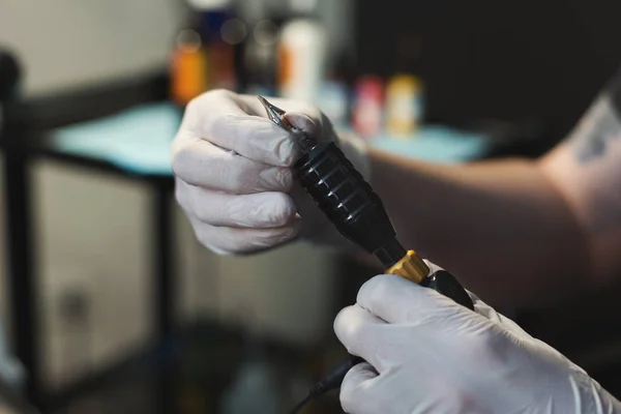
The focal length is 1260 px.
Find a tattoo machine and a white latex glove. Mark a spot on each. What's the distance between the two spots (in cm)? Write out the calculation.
Tattoo machine: at (358, 220), depth ≈ 65.0 cm
White latex glove: at (246, 173), depth ≈ 70.8 cm
Difference across the image ≈ 6.6 cm
Depth difference = 70.8 - 65.0 = 5.8 cm
Straight-line distance = √(difference across the image² + depth difference²) = √(6.6² + 5.8²) = 8.8 cm
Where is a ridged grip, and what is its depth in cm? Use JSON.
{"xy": [345, 197], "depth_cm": 64.9}
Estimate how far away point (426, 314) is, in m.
0.641
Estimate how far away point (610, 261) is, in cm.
99.0
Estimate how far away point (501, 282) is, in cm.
92.7
